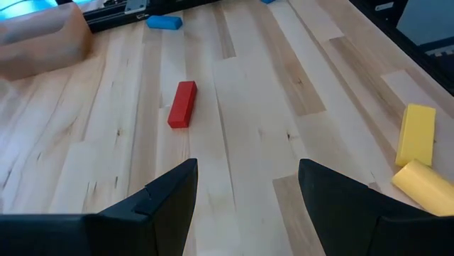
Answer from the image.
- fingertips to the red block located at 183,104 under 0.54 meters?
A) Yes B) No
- A
